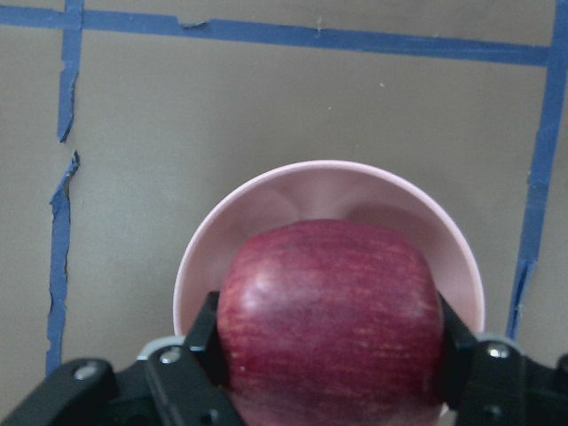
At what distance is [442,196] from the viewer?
0.689 feet

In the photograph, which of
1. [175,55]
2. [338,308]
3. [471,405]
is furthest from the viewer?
[175,55]

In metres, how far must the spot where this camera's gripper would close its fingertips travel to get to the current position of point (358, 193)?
0.065

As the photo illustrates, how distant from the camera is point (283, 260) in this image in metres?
0.137

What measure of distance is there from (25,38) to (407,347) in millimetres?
234

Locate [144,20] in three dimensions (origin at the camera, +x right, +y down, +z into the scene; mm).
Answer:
(-75, -97, 210)

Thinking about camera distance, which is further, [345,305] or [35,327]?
[35,327]

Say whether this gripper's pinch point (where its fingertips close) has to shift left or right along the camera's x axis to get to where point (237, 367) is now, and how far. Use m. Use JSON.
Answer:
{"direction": "left", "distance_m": 0.027}

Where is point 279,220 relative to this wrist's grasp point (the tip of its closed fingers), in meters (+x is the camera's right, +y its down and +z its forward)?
(-0.017, -0.034, 0.036)

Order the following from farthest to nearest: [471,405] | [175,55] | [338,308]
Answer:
[175,55]
[338,308]
[471,405]

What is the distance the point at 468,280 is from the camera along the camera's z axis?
16.3 cm

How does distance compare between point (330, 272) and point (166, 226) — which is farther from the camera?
point (166, 226)

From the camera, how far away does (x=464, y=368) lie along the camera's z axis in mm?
114

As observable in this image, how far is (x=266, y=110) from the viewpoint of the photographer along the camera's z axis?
8.30 inches

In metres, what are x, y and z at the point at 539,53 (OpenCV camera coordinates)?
(0.121, -0.077, 0.202)

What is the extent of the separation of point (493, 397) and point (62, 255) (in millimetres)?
215

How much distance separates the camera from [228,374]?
12.1 cm

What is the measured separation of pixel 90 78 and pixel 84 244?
0.087 m

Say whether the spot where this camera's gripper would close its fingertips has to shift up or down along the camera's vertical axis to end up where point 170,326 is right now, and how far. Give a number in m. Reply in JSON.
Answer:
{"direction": "down", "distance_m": 0.023}

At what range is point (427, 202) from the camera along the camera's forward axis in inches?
7.46

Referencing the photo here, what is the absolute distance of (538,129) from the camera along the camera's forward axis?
0.205 m

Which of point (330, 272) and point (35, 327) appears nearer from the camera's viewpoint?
point (330, 272)

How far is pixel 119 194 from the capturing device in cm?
21.8

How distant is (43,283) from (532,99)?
27.1 cm

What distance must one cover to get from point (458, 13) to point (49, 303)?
10.24 inches

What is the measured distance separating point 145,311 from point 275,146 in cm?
11.2

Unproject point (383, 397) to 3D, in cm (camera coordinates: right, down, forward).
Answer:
(2.6, 5.2, 11.7)
